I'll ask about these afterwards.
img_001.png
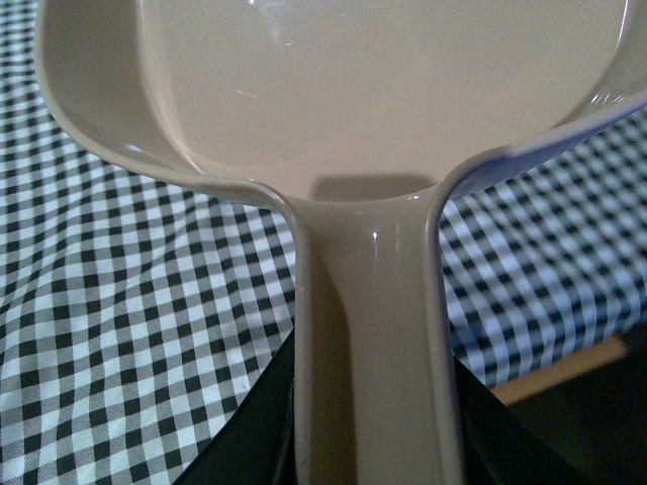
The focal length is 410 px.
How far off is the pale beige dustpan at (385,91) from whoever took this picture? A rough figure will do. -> The range from the camera to the pale beige dustpan at (385,91) is 0.17 m.
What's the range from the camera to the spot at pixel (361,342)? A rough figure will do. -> The spot at pixel (361,342) has a depth from the camera of 0.08 m.
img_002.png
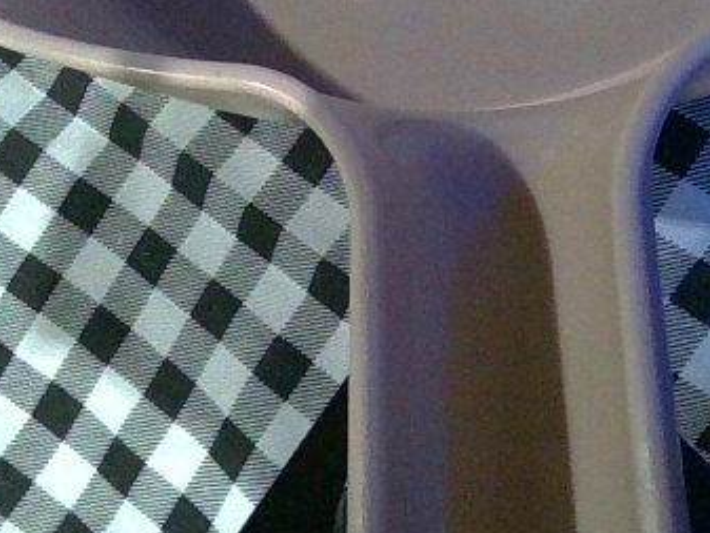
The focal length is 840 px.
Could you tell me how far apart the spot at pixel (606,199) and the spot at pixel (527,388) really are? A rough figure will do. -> Taking depth into account, the spot at pixel (606,199) and the spot at pixel (527,388) are 0.02 m apart.
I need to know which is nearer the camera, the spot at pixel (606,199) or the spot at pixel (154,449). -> Depth-wise, of the spot at pixel (606,199) and the spot at pixel (154,449), the nearer is the spot at pixel (606,199).
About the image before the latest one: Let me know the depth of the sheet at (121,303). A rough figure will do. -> Judging by eye, the sheet at (121,303) is 0.29 m from the camera.
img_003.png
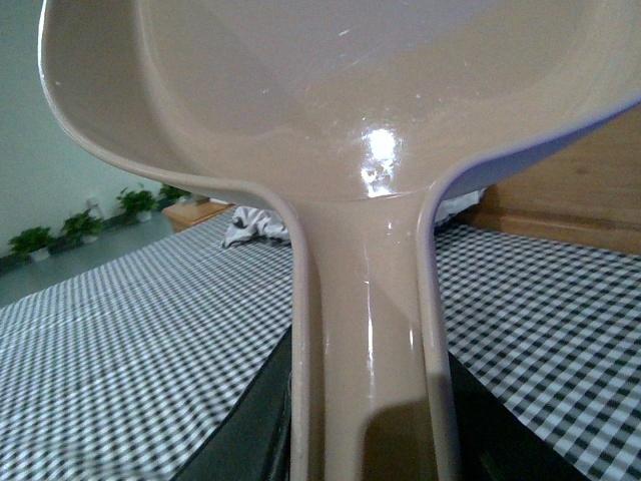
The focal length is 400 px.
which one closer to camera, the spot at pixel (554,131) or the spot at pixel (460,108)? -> Looking at the spot at pixel (554,131) and the spot at pixel (460,108), what sits nearer the lens is the spot at pixel (554,131).
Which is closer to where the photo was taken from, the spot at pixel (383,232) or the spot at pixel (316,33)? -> Weighing the spot at pixel (383,232) against the spot at pixel (316,33) for camera distance, the nearer is the spot at pixel (383,232).
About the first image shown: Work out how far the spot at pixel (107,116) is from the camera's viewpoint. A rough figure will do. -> Seen from the camera, the spot at pixel (107,116) lies at a depth of 0.16 m.
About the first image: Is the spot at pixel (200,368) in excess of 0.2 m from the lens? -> yes
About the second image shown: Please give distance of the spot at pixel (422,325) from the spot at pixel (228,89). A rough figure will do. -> The estimated distance from the spot at pixel (228,89) to the spot at pixel (422,325) is 0.03 m.
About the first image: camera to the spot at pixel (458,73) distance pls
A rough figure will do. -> Along the camera's viewing axis, the spot at pixel (458,73) is 0.16 m out.
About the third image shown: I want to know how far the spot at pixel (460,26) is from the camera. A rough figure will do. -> The depth of the spot at pixel (460,26) is 0.16 m.
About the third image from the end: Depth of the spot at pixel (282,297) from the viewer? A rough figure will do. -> The depth at the spot at pixel (282,297) is 0.30 m.
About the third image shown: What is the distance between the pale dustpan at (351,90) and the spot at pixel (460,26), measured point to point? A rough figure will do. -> Straight-line distance, the pale dustpan at (351,90) to the spot at pixel (460,26): 0.05 m.
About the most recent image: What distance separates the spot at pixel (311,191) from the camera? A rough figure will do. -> The picture puts the spot at pixel (311,191) at a depth of 0.15 m.
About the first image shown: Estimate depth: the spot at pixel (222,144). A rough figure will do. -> The picture puts the spot at pixel (222,144) at a depth of 0.18 m.
